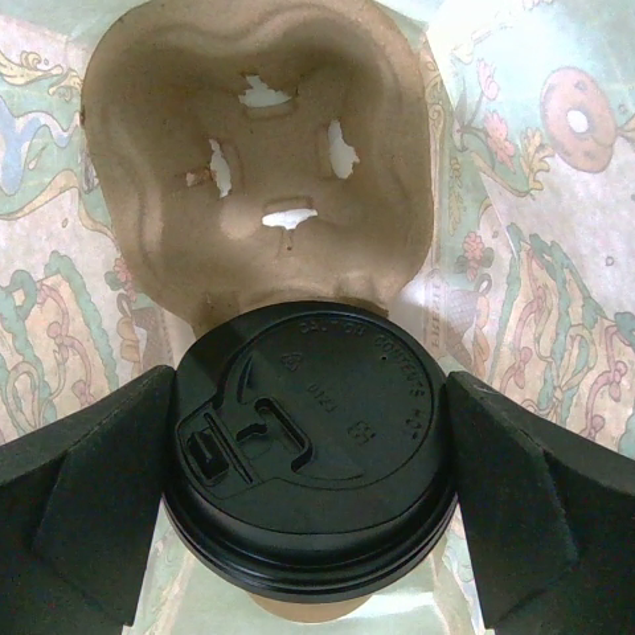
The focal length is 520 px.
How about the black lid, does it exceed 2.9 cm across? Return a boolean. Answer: True
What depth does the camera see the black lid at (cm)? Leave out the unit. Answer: 14.3
